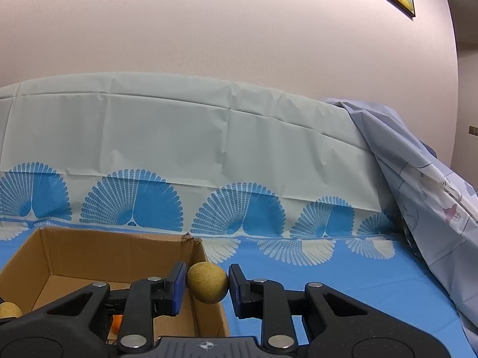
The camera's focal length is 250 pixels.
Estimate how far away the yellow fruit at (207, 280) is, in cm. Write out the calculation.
Physical span ≈ 2.1 cm
Endpoints: (201, 301), (213, 263)
Apparent span = sqrt((213 - 201)^2 + (301 - 263)^2) = 40 px
Depth = focal length * physical span / apparent span = 250 * 2.1 / 40 = 13.1 cm
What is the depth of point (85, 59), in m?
0.64
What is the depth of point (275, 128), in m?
0.67
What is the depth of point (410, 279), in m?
0.53
